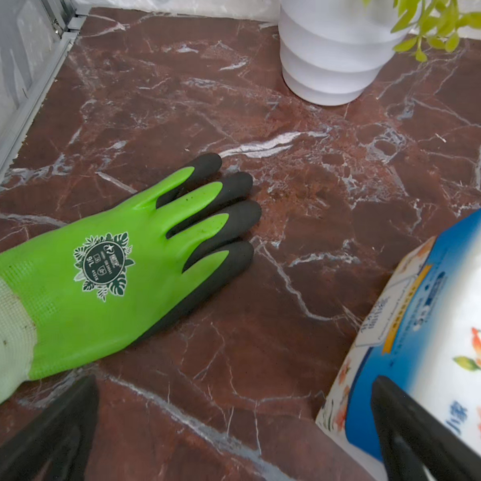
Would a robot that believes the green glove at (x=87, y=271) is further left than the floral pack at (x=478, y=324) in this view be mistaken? no
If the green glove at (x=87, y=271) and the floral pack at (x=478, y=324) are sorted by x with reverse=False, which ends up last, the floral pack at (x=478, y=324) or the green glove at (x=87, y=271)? the floral pack
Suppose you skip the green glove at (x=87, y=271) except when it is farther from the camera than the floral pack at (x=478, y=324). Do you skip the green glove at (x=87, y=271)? no
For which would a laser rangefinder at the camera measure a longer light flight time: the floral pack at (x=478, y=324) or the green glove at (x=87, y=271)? the green glove
